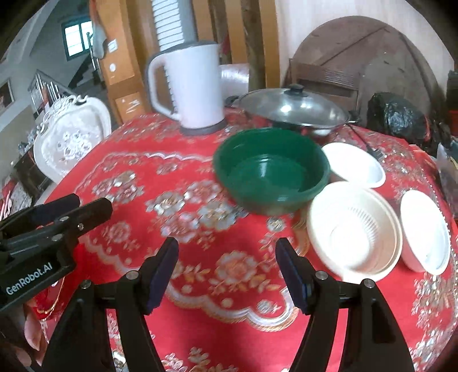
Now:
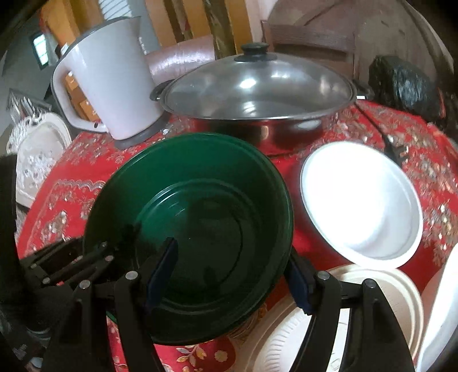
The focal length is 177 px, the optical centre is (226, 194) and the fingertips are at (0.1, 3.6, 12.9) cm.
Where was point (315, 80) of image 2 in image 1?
[327, 111]
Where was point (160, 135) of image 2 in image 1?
[223, 132]
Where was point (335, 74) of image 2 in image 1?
[339, 108]
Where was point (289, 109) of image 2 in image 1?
[312, 122]
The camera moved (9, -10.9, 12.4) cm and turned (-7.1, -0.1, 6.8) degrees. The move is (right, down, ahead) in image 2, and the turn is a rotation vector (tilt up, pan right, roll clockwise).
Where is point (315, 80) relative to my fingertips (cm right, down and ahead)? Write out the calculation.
Same point in image 1: (327, 111)
Lens distortion: too large to triangulate
Estimated depth ~ 19.7 cm
Right of the camera ~ 13.0 cm
Down from the camera ~ -16.8 cm
Offset = (right, down, depth) - fingertips = (13.0, -16.8, 19.7) - (0.1, 3.6, 12.9) = (12.9, -20.4, 6.8) cm
Between the fingers? no
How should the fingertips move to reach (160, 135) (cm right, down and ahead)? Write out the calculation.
Same point in image 1: (223, 132)
Lens distortion: too large to triangulate
Estimated depth ~ 29.3 cm
Right of the camera ~ -12.1 cm
Down from the camera ~ -10.7 cm
Offset = (right, down, depth) - fingertips = (-12.1, -10.7, 29.3) - (0.1, 3.6, 12.9) = (-12.2, -14.3, 16.4) cm
Between the fingers? no
